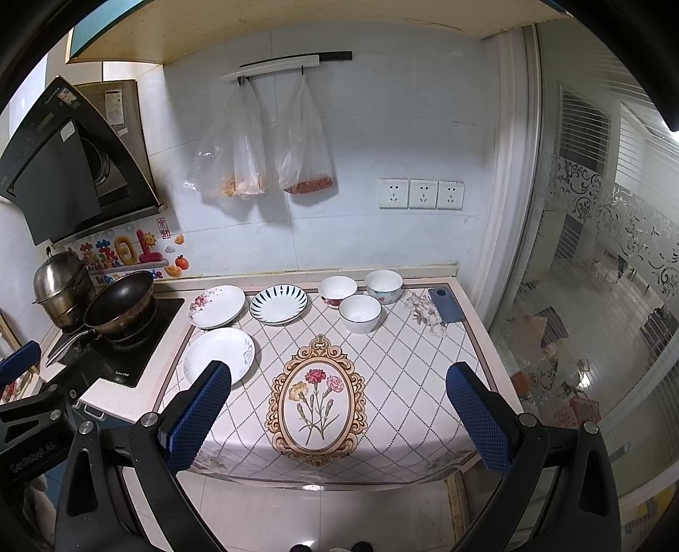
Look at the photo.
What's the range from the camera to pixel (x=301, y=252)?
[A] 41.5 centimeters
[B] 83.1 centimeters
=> B
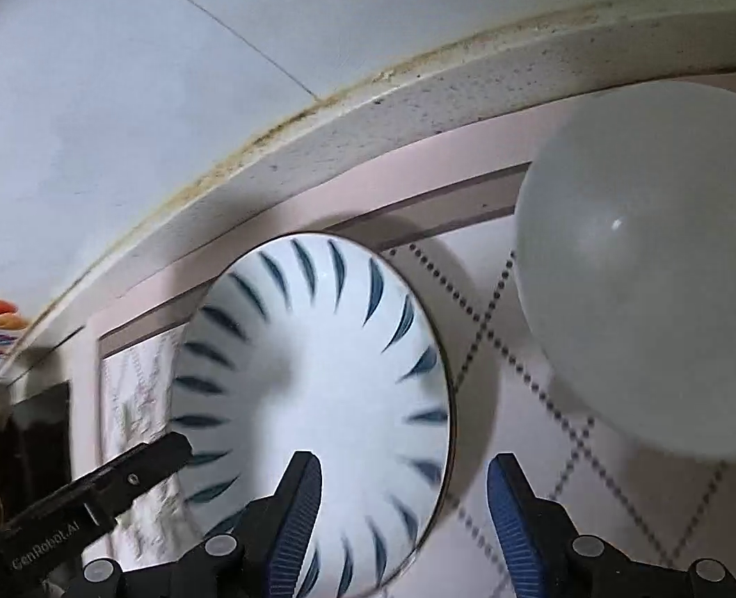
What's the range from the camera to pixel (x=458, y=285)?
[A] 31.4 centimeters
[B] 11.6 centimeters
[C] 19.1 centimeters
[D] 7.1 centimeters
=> C
